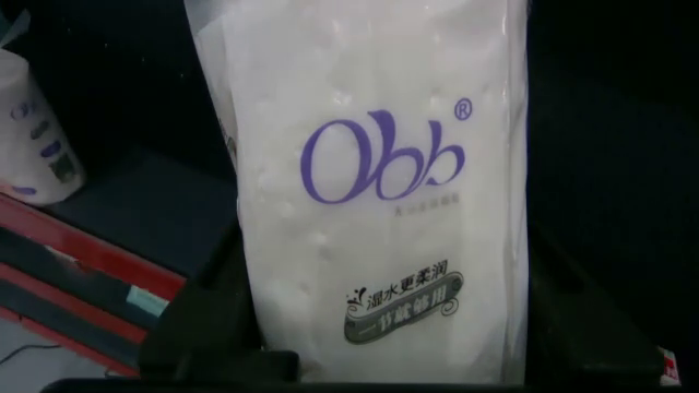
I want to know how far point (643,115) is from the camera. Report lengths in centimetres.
~39.5 cm
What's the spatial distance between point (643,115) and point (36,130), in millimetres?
~648 mm
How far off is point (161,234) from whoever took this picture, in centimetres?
~43.3 cm
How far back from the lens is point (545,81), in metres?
~0.409 m
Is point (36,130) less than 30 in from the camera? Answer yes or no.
yes
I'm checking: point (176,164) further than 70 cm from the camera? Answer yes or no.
no
